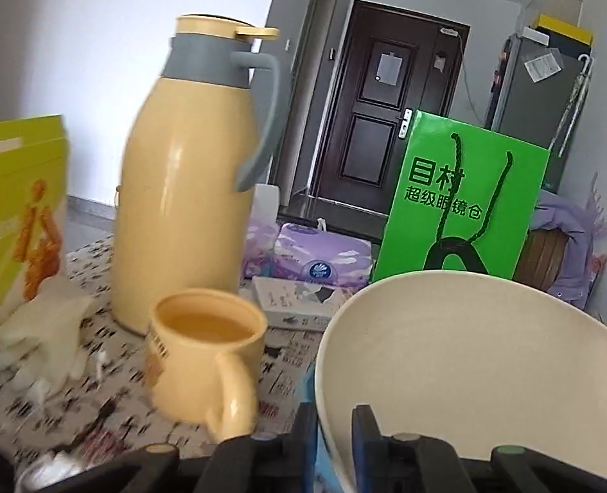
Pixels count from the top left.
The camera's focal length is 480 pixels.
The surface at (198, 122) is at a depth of 42 cm.
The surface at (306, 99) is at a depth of 425 cm.
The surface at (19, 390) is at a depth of 33 cm.
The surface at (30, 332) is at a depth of 37 cm.
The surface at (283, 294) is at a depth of 57 cm.
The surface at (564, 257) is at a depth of 113 cm.
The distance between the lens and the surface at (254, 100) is 44 cm.
